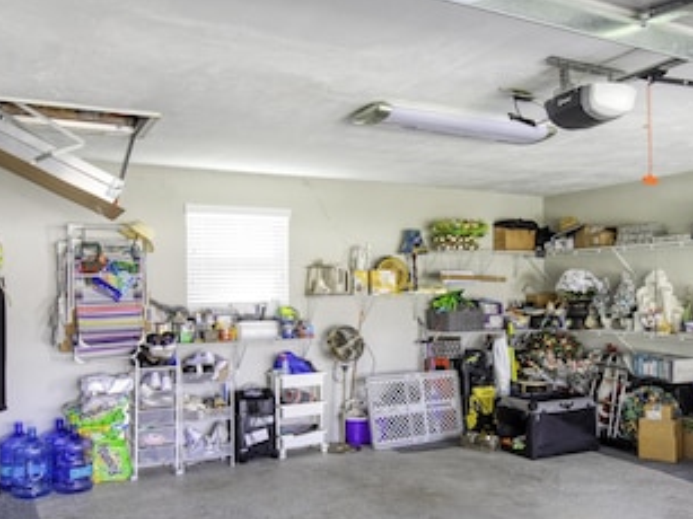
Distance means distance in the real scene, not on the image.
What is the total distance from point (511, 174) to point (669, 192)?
159 centimetres

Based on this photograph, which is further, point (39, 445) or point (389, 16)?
point (39, 445)

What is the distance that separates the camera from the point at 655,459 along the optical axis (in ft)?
19.3

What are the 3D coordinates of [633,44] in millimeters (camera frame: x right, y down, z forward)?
(1113, -826, 2666)

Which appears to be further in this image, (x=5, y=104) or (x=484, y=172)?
(x=484, y=172)

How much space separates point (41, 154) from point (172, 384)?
2.34 meters

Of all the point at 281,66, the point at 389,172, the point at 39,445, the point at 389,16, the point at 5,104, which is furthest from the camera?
the point at 389,172

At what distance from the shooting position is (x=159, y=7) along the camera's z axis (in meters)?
2.71

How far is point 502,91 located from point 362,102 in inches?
31.3

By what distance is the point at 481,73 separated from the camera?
3.41 metres

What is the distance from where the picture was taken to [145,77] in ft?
11.7

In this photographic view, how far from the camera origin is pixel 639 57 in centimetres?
317

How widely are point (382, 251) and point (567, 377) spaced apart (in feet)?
8.02

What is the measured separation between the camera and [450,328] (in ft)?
22.9

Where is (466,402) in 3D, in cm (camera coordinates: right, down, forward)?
(128, 153, 708)

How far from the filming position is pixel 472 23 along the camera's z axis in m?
2.79

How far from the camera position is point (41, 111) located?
4.32m

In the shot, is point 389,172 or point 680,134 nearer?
point 680,134

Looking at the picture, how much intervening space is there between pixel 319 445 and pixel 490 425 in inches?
70.9

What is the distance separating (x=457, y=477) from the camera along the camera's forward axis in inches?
217

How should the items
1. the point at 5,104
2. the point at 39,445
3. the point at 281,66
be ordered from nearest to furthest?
the point at 281,66
the point at 5,104
the point at 39,445

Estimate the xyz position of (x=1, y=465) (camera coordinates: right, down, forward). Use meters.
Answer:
(-2.70, 1.64, 5.39)

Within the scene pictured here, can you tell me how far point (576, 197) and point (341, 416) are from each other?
11.9 feet
